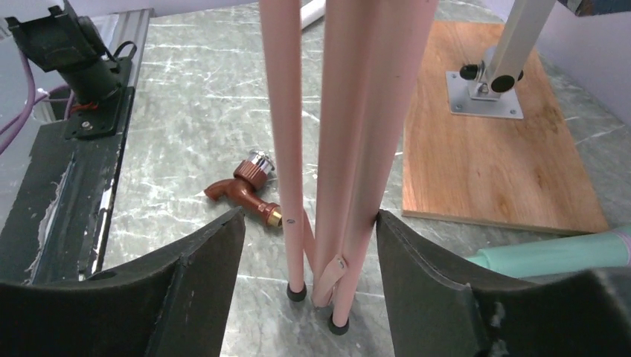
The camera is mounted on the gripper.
| measured depth of the surface at (371, 151) | 122 mm |
| the surface at (379, 138) camera range | 117 mm |
| the surface at (68, 157) depth estimate | 448 mm |
| the surface at (198, 40) distance to camera | 632 mm |
| sensor-to-surface at (471, 220) distance | 363 mm |
| the surface at (587, 295) camera depth | 35 mm |
| the surface at (72, 138) distance from viewpoint | 468 mm |
